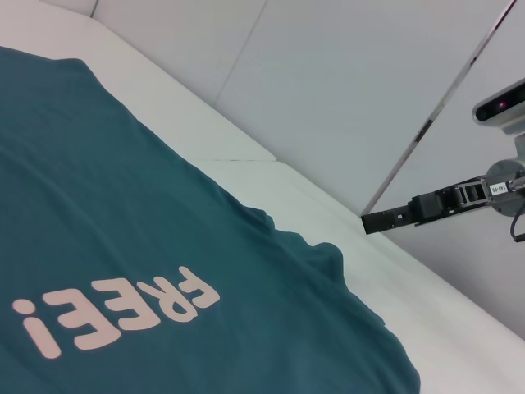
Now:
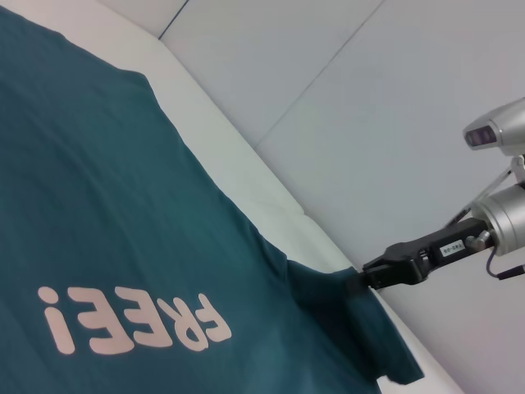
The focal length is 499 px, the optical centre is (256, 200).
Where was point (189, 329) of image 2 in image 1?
[174, 303]
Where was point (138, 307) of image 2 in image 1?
[118, 295]
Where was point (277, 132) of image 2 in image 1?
[232, 85]
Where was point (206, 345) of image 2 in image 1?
[195, 314]
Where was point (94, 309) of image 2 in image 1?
[74, 309]
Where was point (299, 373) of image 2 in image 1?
[293, 317]
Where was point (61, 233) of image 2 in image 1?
[24, 242]
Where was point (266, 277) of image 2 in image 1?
[245, 233]
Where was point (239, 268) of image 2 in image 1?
[216, 232]
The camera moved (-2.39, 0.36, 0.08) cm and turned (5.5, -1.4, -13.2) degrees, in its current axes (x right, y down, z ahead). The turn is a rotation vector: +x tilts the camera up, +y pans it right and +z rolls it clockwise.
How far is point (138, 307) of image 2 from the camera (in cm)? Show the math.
Match in image 1: (118, 295)
Lens distortion: small
With the camera's turn undone = (118, 295) rotated by (-5.5, 1.4, 13.2) degrees = (105, 311)
Disparity in x = 105 - 138 = -33 px
Pixels from centre = 105 - 256 = -151 px
Depth = (focal length * move right - pixels from centre * move ahead) / disparity = (499 * (-2.39) - (-151) * 0.08) / (-33) = (-1192.61 - (-12.08)) / (-33) = -1180.53 / (-33) = 35.8 cm
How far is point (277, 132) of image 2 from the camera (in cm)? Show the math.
Match in image 1: (232, 85)
Lens distortion: small
With the camera's turn undone = (232, 85) rotated by (-5.5, 1.4, 13.2) degrees = (265, 133)
Disparity in x = 265 - 277 = -12 px
Pixels from centre = 265 - 256 = 9 px
Depth = (focal length * move right - pixels from centre * move ahead) / disparity = (499 * (-2.39) - 9 * 0.08) / (-12) = (-1192.61 - 0.72) / (-12) = -1193.33 / (-12) = 99.4 cm
